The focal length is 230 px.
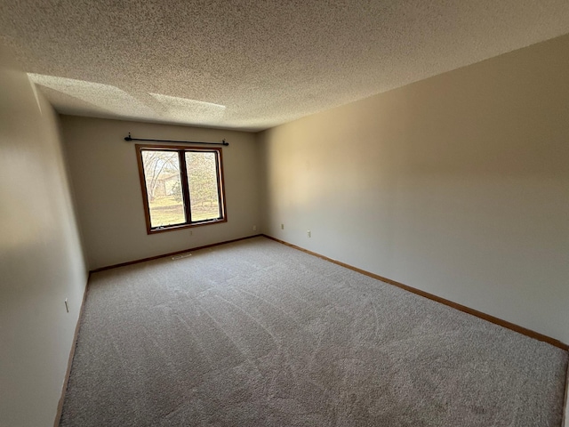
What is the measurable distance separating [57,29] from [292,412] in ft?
8.77

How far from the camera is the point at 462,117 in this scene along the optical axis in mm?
2127

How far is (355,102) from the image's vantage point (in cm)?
299

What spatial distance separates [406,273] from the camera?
2.73 metres

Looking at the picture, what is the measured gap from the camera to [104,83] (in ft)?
7.14

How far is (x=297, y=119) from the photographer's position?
3912 mm

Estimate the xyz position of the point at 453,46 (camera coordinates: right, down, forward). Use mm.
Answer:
(1262, -1242, 1728)

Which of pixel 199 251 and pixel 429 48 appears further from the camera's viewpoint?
pixel 199 251

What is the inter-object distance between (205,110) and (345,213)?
2409mm

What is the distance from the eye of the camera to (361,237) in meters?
3.17

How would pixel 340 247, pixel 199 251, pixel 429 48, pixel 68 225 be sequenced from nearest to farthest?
pixel 429 48 → pixel 68 225 → pixel 340 247 → pixel 199 251

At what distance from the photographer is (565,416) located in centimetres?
126

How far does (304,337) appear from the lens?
200cm

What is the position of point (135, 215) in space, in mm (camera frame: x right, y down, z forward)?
(-2451, 37, 3816)

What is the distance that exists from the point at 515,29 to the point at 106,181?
15.5ft

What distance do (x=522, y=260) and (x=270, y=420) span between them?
7.49 feet

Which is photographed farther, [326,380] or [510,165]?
[510,165]

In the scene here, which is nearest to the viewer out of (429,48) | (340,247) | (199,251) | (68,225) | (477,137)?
(429,48)

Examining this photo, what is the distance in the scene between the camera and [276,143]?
14.7 feet

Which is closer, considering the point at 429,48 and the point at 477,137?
the point at 429,48

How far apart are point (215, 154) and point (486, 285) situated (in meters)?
4.45

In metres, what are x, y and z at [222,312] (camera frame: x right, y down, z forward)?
(-0.64, 1.03, 2.41)

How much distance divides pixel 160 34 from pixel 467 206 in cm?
282
